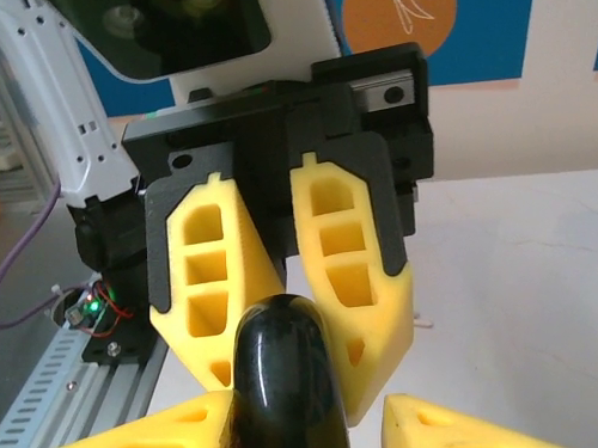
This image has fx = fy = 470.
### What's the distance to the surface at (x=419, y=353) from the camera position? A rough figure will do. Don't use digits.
Four hundred thirty-nine millimetres

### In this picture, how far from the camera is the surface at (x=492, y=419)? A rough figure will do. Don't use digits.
Three hundred sixty-nine millimetres

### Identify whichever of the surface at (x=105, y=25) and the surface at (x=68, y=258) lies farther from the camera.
The surface at (x=68, y=258)

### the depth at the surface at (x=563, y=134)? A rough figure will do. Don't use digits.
Seven hundred sixty-five millimetres

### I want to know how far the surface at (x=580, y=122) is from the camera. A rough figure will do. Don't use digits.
Seven hundred fifty-six millimetres

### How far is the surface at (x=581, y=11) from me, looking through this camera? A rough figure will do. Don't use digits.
Six hundred sixty-seven millimetres

